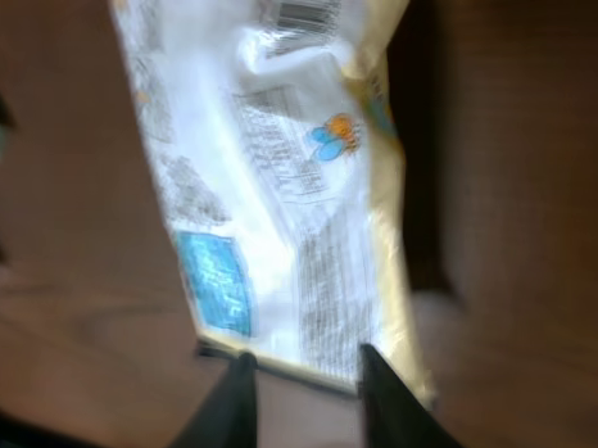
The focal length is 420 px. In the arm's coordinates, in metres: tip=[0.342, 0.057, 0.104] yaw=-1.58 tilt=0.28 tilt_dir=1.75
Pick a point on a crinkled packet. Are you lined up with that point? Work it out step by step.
Crinkled packet: pixel (258, 81)
Where the gripper would land: (353, 229)
Gap right in the picture ≈ -0.036 m
Gap up in the picture ≈ 0.054 m
Picture right, in the arm's axes = (cos(yaw), sin(yaw)) = (cos(-1.58), sin(-1.58)) = (-0.009, -1.000)
Picture up, in the arm's axes = (-sin(yaw), cos(yaw)) = (1.000, -0.009)
Move = gap right × picture right + gap up × picture up = -0.036 × (-0.009, -1.000) + 0.054 × (1.000, -0.009) = (0.054, 0.036) m
New position = tip + move = (0.342, 0.057) + (0.054, 0.036) = (0.396, 0.093) m
Length of the move = √(0.054² + 0.036²) = 0.065 m
Lined up (within 0.02 m)? 0.065 ≥ 0.02, so no
